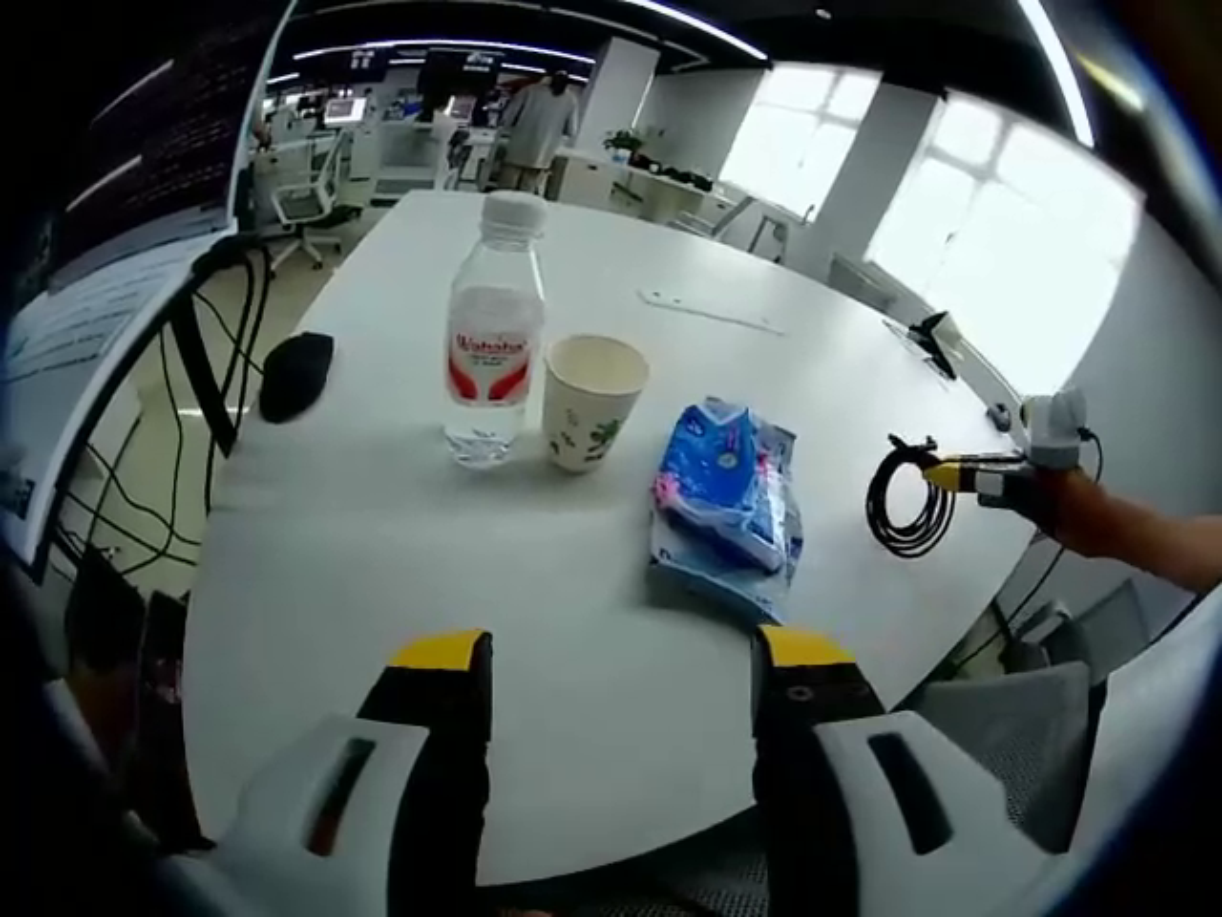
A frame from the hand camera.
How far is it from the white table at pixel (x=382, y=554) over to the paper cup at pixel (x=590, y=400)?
~158 millimetres.
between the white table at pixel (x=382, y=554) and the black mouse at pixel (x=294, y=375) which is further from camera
The black mouse.
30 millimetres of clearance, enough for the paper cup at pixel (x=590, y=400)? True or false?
False.
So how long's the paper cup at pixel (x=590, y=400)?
~95 millimetres.
